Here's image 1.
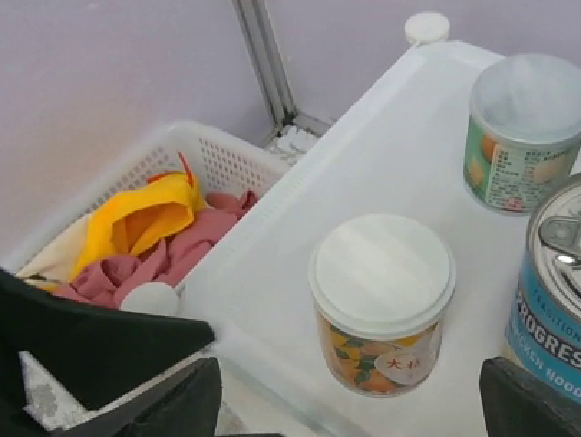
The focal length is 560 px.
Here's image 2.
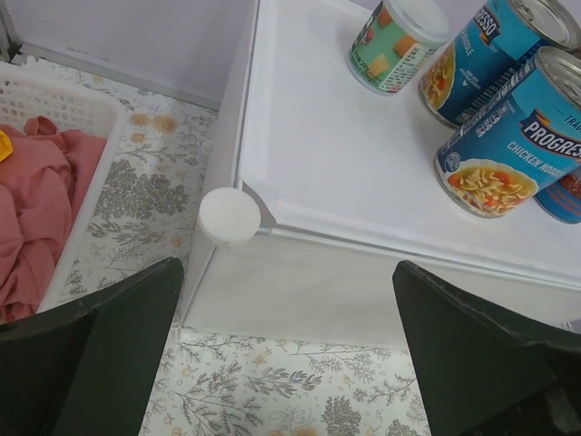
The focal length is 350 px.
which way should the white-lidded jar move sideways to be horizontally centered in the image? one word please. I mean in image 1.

left

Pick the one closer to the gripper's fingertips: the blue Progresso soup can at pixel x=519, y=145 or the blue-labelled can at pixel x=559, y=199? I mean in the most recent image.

blue Progresso soup can

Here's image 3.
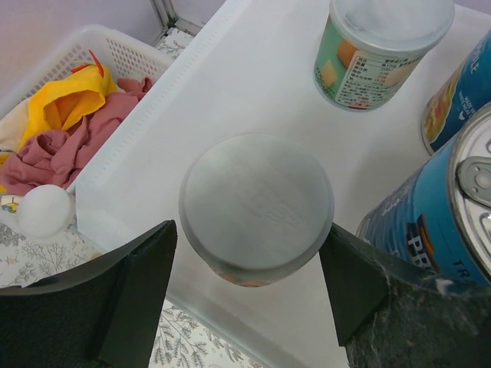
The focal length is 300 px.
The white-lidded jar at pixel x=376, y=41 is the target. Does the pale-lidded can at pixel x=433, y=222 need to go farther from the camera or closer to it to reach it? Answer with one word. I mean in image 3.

farther

